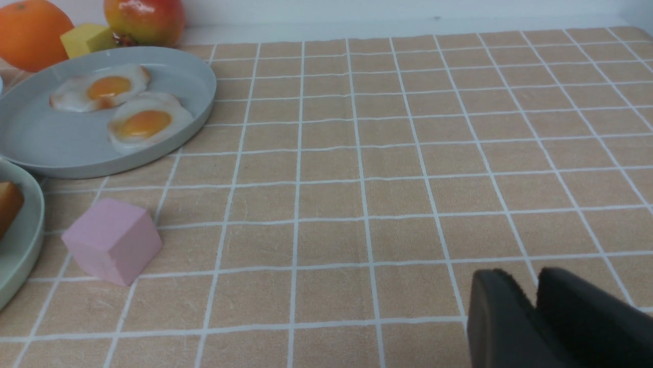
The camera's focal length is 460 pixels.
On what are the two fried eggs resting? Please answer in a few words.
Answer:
On a grey plate
How far into the scene is the spot at pixel (443,169), counting from the camera, in inches? Round it.
Answer:
around 13 inches
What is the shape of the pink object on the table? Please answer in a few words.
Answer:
A cube
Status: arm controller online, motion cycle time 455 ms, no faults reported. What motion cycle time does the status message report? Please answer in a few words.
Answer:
455 ms
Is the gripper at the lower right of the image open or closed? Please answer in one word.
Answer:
Closed
